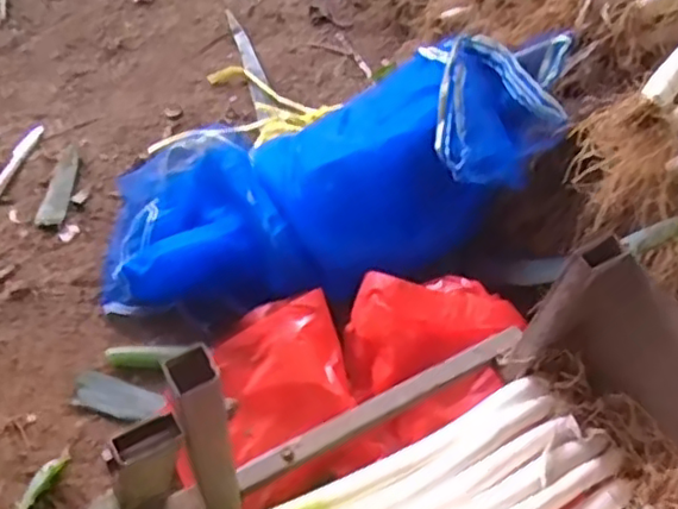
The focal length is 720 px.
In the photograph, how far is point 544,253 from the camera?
793 mm

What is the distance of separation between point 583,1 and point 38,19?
0.818 metres

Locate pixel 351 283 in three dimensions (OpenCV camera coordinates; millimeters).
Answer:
(14, 33, 815)

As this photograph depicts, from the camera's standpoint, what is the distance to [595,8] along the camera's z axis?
2.343ft

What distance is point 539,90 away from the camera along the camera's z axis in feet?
2.396

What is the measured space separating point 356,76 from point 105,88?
1.195 ft

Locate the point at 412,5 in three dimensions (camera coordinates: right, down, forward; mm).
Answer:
(106, -362, 1053)

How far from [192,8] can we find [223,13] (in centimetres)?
5.2

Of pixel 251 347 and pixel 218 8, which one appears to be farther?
pixel 218 8

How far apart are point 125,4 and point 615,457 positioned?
3.133 feet

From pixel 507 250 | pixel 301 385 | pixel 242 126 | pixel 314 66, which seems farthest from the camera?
pixel 314 66

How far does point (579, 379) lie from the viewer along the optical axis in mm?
621

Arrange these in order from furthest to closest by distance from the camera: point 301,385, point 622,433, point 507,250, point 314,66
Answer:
point 314,66
point 507,250
point 301,385
point 622,433

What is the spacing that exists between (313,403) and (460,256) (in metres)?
0.245

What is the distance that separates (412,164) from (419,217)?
6.2cm

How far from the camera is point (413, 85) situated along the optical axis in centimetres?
85.4

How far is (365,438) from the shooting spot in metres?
0.756

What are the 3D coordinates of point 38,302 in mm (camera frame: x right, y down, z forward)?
(-361, 58, 870)

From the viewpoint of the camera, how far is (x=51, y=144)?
0.993 metres

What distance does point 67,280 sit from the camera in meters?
0.885

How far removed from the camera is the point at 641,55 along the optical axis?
2.258ft

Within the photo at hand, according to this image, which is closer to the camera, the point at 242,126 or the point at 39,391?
the point at 39,391

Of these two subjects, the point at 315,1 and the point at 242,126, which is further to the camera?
the point at 315,1
